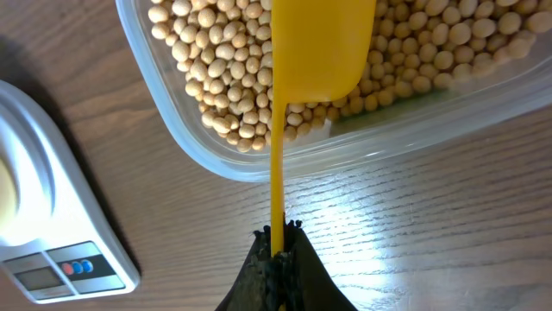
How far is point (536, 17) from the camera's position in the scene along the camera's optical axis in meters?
0.09

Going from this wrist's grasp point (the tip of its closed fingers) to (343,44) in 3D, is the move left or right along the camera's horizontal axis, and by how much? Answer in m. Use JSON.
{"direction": "right", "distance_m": 0.025}

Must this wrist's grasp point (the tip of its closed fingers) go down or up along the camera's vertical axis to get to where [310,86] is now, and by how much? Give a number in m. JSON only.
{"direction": "up", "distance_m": 0.060}

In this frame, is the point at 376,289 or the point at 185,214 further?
the point at 185,214

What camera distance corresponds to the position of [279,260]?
0.08 meters

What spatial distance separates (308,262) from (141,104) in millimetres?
186

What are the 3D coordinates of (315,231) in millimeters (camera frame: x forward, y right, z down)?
(197, 30, 55)

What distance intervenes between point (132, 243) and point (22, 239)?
0.295 feet

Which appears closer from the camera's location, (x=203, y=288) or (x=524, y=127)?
(x=524, y=127)

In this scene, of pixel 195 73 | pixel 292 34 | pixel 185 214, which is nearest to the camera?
pixel 292 34

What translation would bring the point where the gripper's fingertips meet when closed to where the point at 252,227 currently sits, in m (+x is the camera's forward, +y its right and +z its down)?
(0.116, -0.016, 0.020)

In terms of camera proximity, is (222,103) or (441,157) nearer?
(222,103)

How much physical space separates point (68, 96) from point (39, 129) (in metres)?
0.03

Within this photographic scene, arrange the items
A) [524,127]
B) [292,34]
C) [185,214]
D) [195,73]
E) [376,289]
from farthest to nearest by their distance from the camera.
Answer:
[185,214]
[376,289]
[524,127]
[195,73]
[292,34]

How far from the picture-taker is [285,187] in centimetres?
19.4

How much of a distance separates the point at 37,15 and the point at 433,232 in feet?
1.06

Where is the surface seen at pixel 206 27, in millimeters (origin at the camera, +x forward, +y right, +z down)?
(116, -28, -53)

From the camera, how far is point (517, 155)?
0.15m

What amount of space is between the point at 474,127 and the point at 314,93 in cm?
5.5

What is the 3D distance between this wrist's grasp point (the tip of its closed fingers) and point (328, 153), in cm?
4.2

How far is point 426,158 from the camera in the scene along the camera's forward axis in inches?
6.42

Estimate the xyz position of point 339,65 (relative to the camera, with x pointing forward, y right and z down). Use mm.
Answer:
(103, 24, -33)

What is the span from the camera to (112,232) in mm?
246

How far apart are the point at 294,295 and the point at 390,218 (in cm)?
13.8

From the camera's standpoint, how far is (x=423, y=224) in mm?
174

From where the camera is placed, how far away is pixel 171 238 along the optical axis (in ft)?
0.78

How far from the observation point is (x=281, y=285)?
2.63 inches
